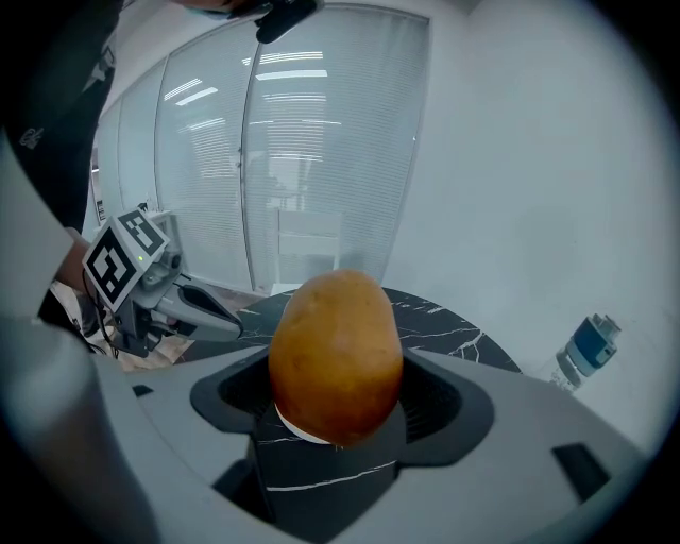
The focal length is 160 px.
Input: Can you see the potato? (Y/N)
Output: Y
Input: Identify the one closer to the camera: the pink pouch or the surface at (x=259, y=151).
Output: I can't see the pink pouch here.
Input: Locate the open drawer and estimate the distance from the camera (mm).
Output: I can't tell, because I don't see any open drawer.
